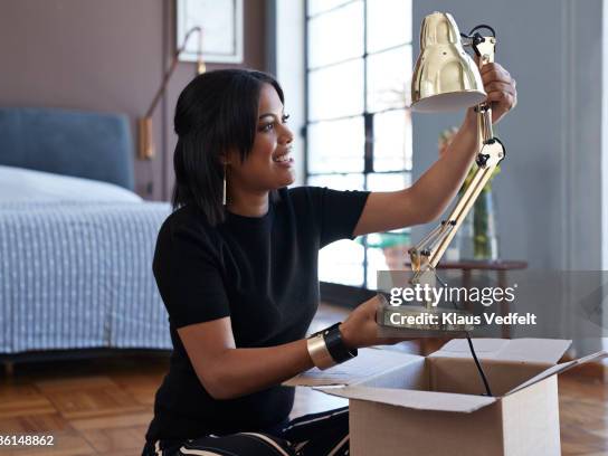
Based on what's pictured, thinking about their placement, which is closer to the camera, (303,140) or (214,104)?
(214,104)

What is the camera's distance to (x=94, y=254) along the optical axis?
3070 mm

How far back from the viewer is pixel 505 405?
2.87 ft

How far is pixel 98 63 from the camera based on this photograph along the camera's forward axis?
5.13 metres

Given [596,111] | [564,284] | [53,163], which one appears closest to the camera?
[564,284]

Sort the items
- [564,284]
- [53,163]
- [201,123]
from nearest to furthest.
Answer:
1. [564,284]
2. [201,123]
3. [53,163]

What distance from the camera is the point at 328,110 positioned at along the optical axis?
529cm

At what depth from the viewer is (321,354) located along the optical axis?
44.1 inches

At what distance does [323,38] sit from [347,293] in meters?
1.52

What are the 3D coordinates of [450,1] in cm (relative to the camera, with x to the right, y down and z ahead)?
(61, -94, 376)

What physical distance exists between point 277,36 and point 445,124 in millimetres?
1923

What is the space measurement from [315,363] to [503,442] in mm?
319

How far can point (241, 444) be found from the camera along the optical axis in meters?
1.28

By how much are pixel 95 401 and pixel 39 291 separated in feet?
1.57

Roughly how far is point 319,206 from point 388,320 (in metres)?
0.62

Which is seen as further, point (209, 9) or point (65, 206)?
point (209, 9)

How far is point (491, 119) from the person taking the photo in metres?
1.12

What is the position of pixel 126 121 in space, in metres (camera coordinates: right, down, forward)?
(-1.00, -0.60, 5.13)

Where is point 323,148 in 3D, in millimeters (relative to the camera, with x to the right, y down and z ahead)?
(116, -472, 5343)

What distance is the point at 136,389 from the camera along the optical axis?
9.55 feet

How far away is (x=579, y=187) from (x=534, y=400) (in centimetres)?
226

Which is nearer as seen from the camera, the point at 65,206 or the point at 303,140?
the point at 65,206

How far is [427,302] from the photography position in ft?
3.12
